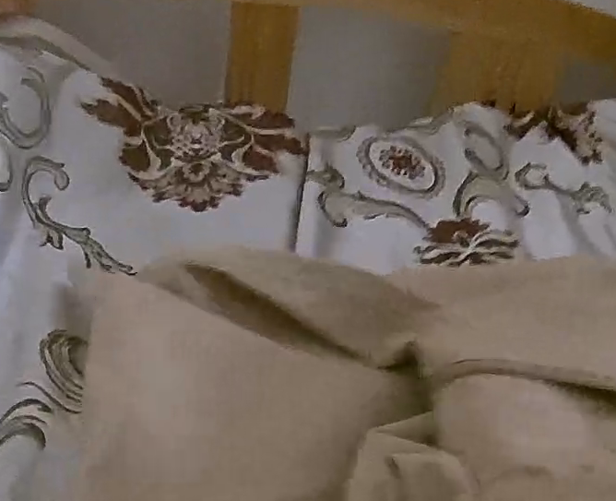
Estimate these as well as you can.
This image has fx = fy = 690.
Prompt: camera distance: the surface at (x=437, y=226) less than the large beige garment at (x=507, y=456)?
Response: Nope.

